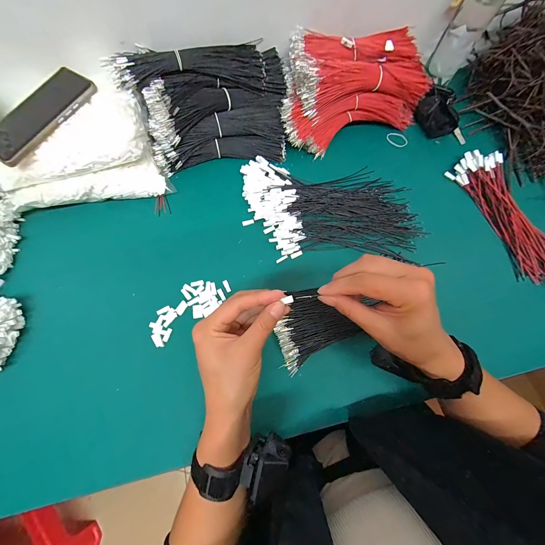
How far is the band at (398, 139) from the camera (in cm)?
50.0
